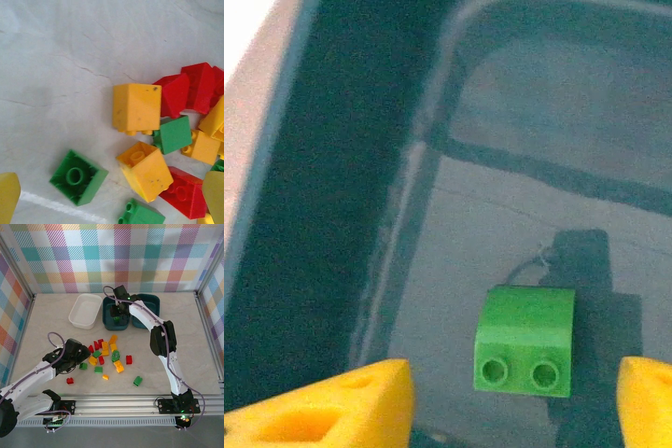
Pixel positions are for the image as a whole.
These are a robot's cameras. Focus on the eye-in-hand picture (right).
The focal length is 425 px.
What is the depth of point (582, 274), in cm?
16.1
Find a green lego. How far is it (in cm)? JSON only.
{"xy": [526, 340], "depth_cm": 13.4}
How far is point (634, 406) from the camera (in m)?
0.08
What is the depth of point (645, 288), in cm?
15.7
